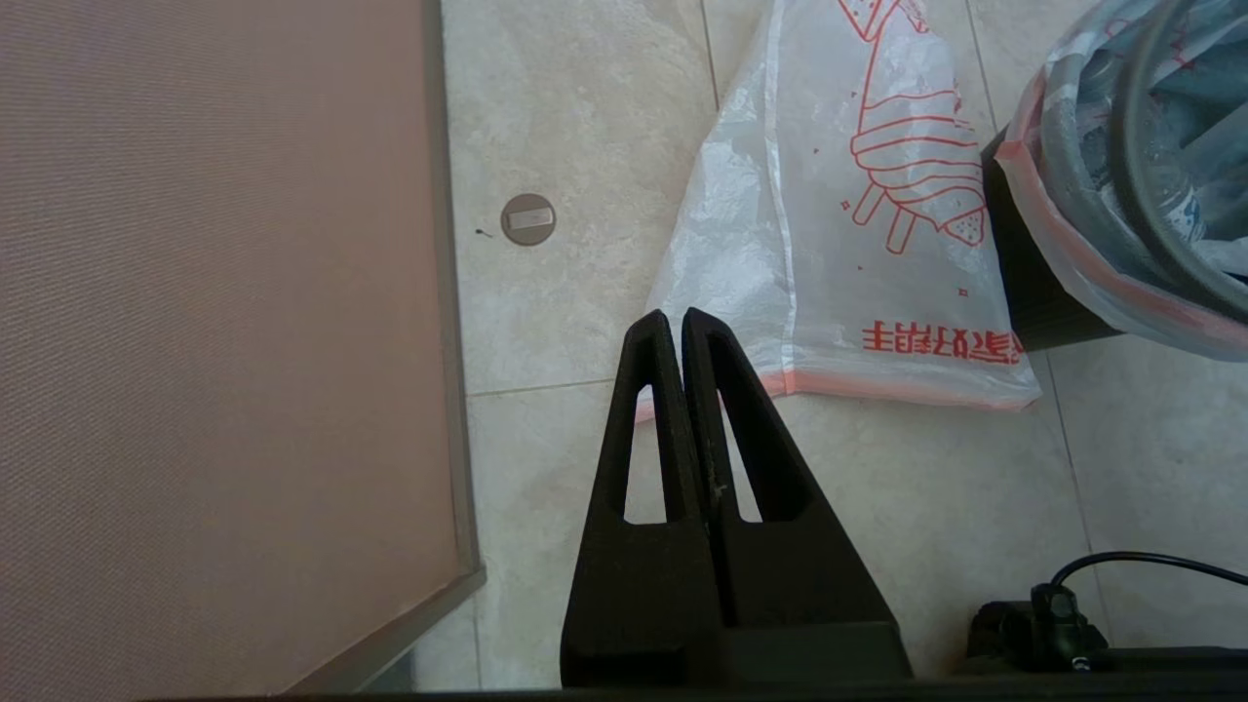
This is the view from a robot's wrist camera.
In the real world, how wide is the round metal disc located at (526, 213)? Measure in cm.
6 centimeters.
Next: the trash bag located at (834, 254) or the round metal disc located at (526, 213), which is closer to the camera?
The trash bag.
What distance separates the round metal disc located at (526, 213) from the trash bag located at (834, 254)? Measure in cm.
33 centimeters.
